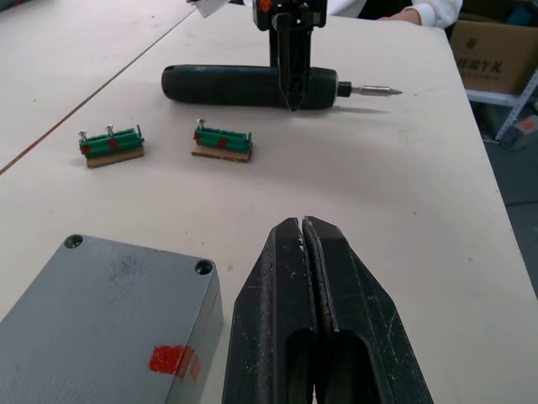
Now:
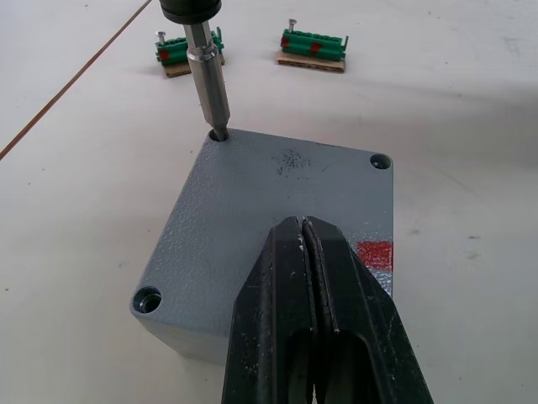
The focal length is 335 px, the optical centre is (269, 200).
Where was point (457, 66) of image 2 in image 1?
[354, 155]
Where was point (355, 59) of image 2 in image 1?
[259, 150]
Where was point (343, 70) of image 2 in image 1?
[247, 160]
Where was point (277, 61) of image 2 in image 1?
[191, 153]
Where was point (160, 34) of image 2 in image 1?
[82, 133]
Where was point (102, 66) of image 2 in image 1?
[34, 157]
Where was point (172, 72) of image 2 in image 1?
[93, 164]
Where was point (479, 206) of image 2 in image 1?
hidden
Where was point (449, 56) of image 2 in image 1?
[348, 146]
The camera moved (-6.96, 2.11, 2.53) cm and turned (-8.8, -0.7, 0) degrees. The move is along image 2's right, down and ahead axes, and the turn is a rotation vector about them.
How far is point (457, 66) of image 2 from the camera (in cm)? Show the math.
Match in image 1: (354, 155)
Lens distortion: small
Corrected for the turn = (354, 155) rotated by (8.8, 0.7, 0) degrees = (361, 101)
Disparity in x = 361 - 457 = -96 px
Pixels from centre = 361 - 269 = 92 px
Depth = (focal length × move right - pixels from centre × move ahead) / disparity = (335 × (-6.96) - 92 × 2.53) / (-96) = (-2331.6 - 232.76) / (-96) = -2564.36 / (-96) = 26.7 cm
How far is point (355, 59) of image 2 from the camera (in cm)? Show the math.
Match in image 1: (259, 150)
Lens distortion: small
Corrected for the turn = (259, 150) rotated by (8.8, 0.7, 0) degrees = (263, 96)
Disparity in x = 263 - 355 = -92 px
Pixels from centre = 263 - 269 = -6 px
Depth = (focal length × move right - pixels from centre × move ahead) / disparity = (335 × (-6.96) - (-6) × 2.53) / (-92) = (-2331.6 - (-15.18)) / (-92) = -2316.42 / (-92) = 25.2 cm
